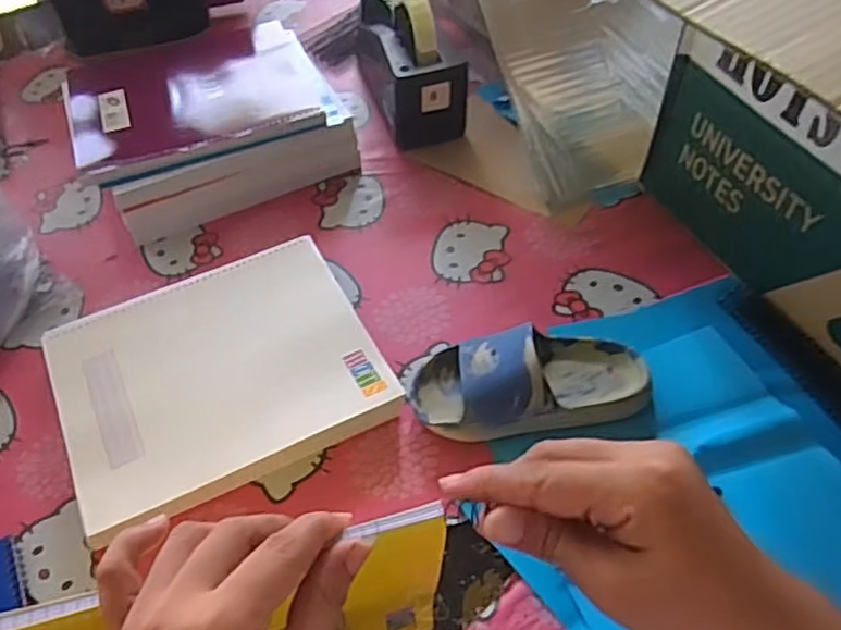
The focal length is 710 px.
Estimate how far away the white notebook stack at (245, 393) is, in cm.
58.5
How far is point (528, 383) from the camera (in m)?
0.512
